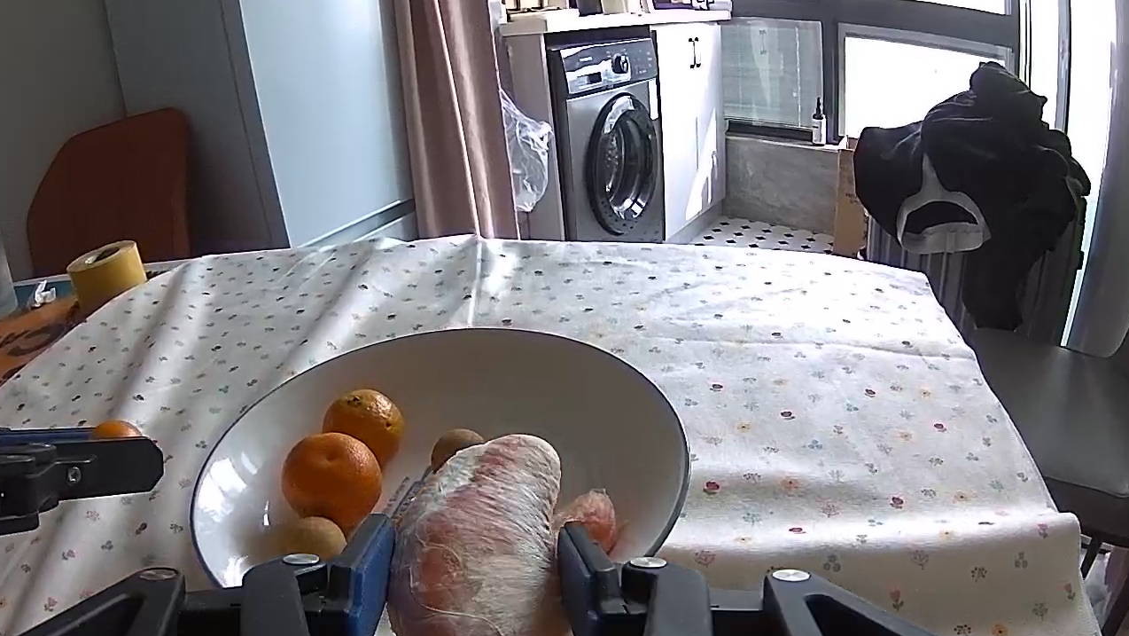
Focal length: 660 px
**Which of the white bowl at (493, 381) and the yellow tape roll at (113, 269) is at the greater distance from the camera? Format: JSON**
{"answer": "yellow tape roll"}

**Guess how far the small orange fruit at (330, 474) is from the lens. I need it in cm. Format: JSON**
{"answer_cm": 26.6}

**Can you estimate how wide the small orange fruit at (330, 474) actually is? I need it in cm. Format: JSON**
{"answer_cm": 4.4}

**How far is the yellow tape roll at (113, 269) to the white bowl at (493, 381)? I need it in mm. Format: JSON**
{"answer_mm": 457}

